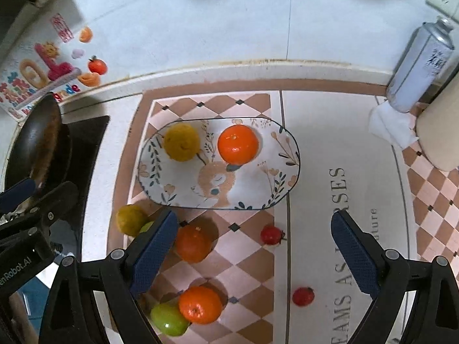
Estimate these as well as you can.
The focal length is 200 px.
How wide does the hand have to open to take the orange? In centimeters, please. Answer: 6.5 centimetres
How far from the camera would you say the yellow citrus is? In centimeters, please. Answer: 29.9 centimetres
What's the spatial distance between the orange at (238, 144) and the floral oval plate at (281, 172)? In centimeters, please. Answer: 8.5 centimetres
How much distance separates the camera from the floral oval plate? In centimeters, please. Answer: 32.5 centimetres
